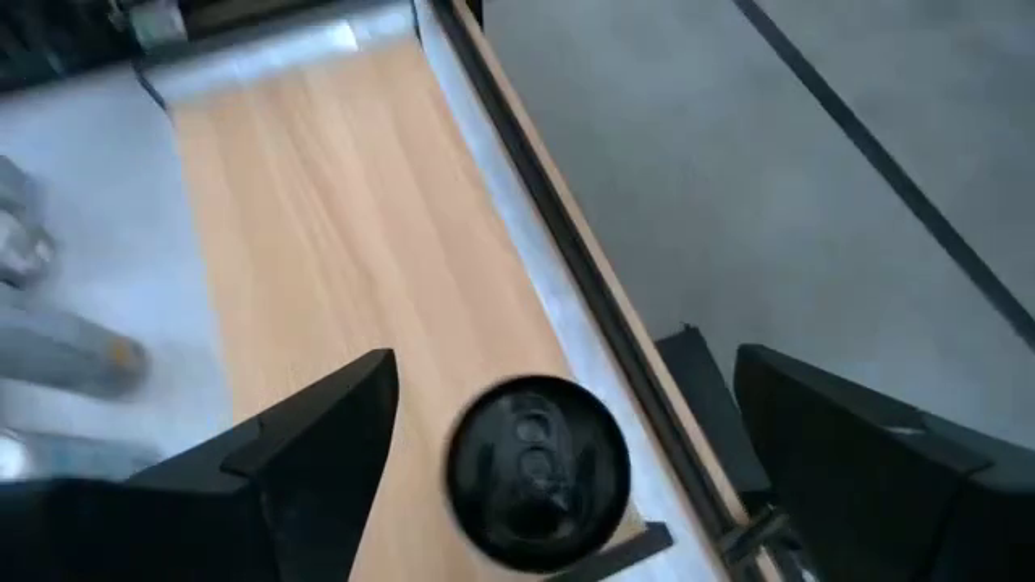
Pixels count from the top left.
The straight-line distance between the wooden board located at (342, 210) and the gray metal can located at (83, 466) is 24.1 cm.
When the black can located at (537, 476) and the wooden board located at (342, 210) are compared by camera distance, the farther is the wooden board.
